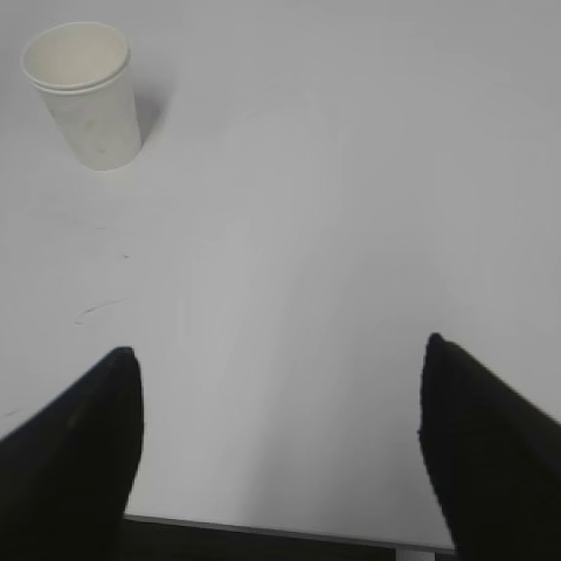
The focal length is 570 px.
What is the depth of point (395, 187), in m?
0.441
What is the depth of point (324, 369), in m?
0.354
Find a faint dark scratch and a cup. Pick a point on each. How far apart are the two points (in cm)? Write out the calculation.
Faint dark scratch: at (111, 303), depth: about 38.3 cm
Cup: at (75, 63), depth: about 43.0 cm
Gap across the image: about 17.9 cm
Depth gap = 43.0 - 38.3 = 4.7 cm
Straight-line distance = sqrt(gap across the image^2 + depth gap^2) = sqrt(17.9^2 + 4.7^2) = 18.5 cm
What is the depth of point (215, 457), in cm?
32.4
